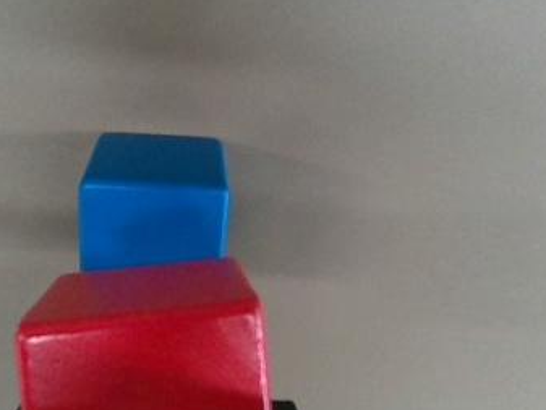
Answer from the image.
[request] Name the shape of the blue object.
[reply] A cube
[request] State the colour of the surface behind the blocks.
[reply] The surface is grey.
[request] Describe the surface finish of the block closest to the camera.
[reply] It is smooth and glossy, with light reflecting off it.
[request] What depth would a depth sensor at the camera report for the blue cube at 154,200?
[reply] I'd say 204 mm.
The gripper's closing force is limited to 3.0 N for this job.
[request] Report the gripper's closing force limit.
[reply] 3.0 N
